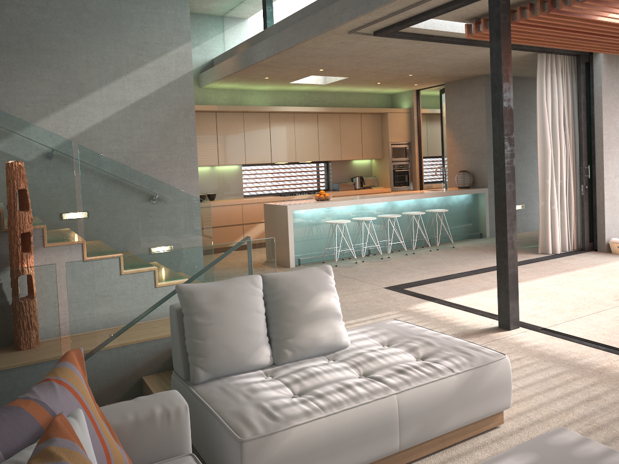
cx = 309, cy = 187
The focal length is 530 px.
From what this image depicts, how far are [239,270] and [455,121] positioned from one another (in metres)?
7.69

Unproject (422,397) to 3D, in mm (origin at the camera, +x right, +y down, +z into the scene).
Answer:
(540, 1010, 2560)

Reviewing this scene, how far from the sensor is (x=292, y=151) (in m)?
10.2

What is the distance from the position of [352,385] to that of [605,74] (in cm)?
716

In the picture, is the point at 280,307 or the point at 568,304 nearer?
the point at 280,307

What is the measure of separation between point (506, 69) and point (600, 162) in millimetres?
4376

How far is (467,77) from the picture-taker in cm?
983

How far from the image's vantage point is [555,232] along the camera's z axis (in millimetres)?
7812

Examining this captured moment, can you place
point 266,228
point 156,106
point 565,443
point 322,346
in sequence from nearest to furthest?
1. point 565,443
2. point 322,346
3. point 156,106
4. point 266,228

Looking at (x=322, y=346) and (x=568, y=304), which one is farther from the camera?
(x=568, y=304)

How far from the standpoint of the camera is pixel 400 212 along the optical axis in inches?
350

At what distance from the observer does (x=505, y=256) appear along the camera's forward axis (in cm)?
449

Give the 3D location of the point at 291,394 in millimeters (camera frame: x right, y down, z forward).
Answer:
(-88, 991, 2549)

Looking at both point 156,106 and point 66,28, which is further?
point 156,106

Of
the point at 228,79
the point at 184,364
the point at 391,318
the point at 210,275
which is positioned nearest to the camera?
the point at 184,364

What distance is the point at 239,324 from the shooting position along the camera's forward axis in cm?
279

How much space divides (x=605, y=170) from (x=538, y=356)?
16.4 feet

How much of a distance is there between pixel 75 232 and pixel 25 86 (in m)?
2.06

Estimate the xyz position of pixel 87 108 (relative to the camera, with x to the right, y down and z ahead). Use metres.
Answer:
(-2.61, -0.93, 6.30)

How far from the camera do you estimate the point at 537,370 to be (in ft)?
12.0

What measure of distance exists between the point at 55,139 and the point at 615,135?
754 centimetres

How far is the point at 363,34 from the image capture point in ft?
20.1

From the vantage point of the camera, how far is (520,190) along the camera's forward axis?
10138 millimetres
